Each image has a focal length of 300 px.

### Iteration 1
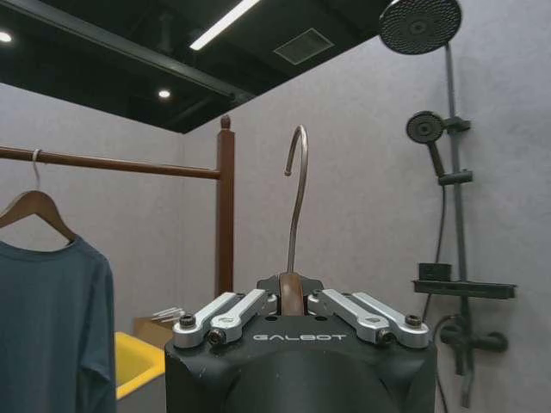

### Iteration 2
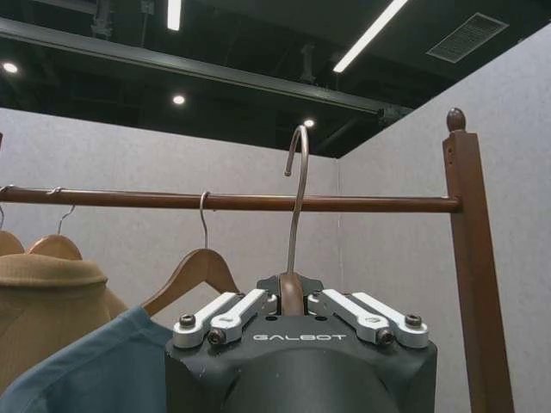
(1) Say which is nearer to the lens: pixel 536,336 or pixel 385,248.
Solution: pixel 536,336
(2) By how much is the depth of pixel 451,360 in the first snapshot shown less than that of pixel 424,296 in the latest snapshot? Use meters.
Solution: 0.24 meters
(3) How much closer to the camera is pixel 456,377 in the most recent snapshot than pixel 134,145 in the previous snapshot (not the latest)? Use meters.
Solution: 0.80 meters
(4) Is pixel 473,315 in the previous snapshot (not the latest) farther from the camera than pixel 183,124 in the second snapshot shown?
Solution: no
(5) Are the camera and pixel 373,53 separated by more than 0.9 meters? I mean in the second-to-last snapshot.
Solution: yes
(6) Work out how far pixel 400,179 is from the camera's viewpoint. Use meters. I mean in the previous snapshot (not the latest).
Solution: 1.10 meters
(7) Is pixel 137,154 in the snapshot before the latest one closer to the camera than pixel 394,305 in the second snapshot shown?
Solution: no
